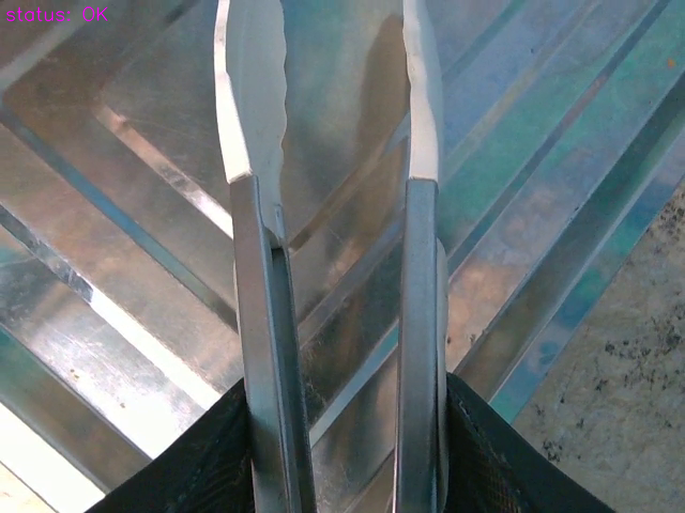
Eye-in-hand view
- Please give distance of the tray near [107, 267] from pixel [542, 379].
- 14.6 centimetres.
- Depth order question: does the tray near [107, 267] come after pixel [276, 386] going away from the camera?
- Yes.
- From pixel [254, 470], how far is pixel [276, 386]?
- 1.6 centimetres.
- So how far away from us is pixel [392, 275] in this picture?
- 14.1 centimetres.
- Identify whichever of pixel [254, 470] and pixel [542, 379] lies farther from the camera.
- Pixel [542, 379].
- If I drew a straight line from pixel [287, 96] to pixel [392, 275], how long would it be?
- 7.2 centimetres.
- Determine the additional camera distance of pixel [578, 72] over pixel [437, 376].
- 8.0 centimetres.
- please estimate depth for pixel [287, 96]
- 14.6 centimetres.
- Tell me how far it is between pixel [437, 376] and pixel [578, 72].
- 14.4 centimetres.
